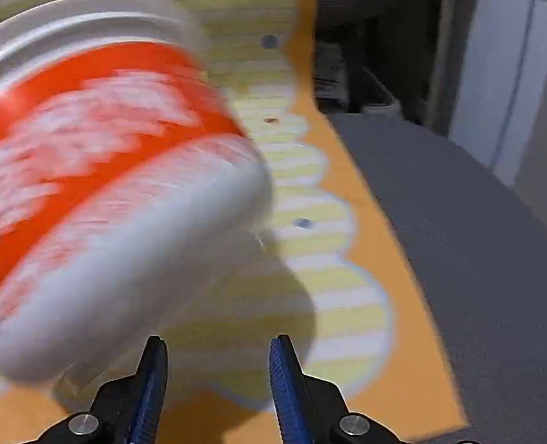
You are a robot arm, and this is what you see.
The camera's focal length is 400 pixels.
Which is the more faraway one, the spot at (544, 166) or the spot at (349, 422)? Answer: The spot at (544, 166)
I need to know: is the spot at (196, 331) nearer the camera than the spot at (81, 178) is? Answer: No
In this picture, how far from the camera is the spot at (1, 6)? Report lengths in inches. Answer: Approx. 10.5 inches
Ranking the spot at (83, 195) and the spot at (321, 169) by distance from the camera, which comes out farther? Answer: The spot at (321, 169)
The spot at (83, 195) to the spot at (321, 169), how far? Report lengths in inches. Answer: Approx. 8.8 inches
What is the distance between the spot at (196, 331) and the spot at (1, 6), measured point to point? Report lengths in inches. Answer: Approx. 13.7 inches
